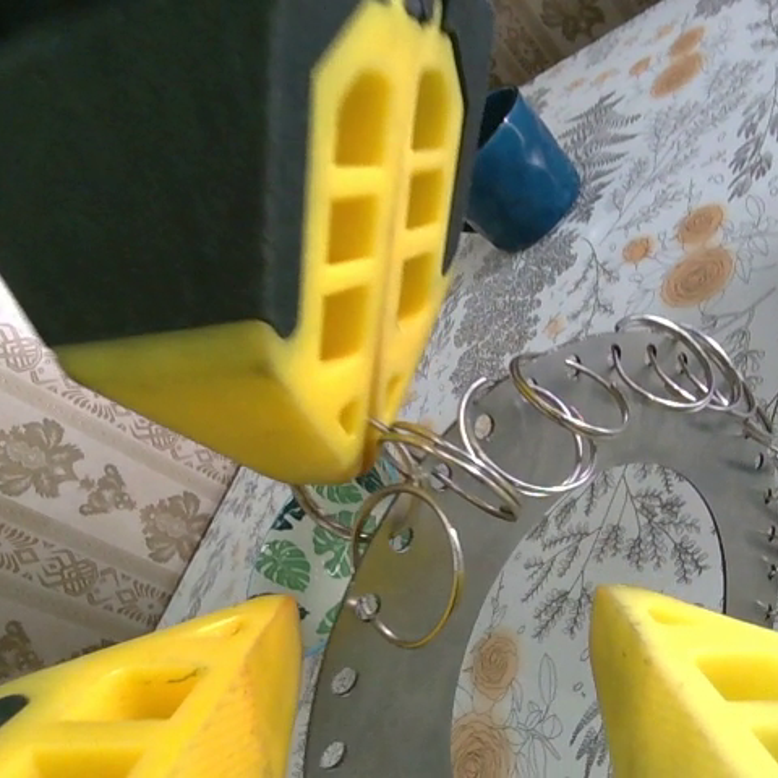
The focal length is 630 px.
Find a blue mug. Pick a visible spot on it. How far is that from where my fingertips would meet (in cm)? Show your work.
Where the fingertips would meet: pixel (445, 621), depth ≈ 9.4 cm
Blue mug: pixel (522, 177), depth ≈ 43.1 cm
Forward = object depth − fingertip depth = 43.1 − 9.4 = 33.7 cm
Right of the fingertips ≈ 5.9 cm
Down from the fingertips ≈ -18.0 cm
Distance = √(forward² + right² + down²) = √(33.7² + 5.9² + (-18.0)²) = 38.7 cm
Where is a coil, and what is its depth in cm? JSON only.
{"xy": [401, 438], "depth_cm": 9.3}
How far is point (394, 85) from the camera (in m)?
0.066
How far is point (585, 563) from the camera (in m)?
0.284
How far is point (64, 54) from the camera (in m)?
0.058
